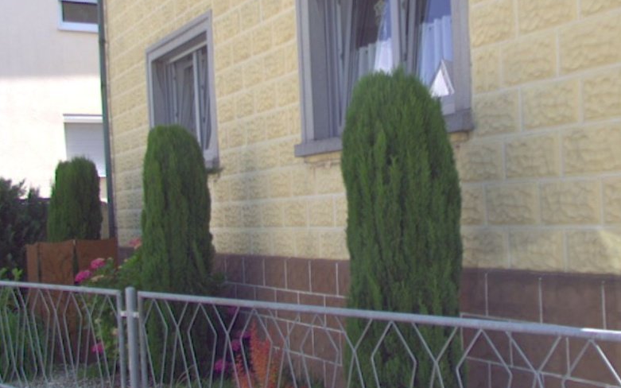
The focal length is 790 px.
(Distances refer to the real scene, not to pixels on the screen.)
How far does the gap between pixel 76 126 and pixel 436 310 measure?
11.9 m

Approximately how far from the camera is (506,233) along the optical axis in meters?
4.21

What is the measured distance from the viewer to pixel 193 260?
6249 mm

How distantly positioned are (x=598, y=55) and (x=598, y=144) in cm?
40

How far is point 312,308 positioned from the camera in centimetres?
586

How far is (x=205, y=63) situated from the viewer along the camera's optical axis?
8444 mm

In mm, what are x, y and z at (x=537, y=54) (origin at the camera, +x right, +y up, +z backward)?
(1124, 667, -3954)

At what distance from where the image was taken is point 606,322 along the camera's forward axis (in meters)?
3.60

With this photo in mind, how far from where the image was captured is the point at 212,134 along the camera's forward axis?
24.5 feet

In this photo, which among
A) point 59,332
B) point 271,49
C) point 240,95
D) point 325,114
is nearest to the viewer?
point 325,114

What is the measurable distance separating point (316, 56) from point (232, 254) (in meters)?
2.07

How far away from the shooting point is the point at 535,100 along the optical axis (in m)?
3.98

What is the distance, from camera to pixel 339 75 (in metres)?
5.99

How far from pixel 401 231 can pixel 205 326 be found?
303cm

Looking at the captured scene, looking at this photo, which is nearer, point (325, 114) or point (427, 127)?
point (427, 127)

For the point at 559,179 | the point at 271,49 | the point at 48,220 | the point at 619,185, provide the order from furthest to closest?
1. the point at 48,220
2. the point at 271,49
3. the point at 559,179
4. the point at 619,185

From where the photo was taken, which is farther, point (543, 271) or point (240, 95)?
point (240, 95)

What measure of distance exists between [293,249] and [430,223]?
256 centimetres

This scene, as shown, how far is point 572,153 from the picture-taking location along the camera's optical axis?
12.5 feet

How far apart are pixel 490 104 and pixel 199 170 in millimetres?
2803

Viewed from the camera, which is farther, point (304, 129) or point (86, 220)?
point (86, 220)

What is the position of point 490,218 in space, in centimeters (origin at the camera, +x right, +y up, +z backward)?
(96, -13, -425)

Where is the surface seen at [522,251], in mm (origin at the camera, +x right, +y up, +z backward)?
(1100, -294, -4107)
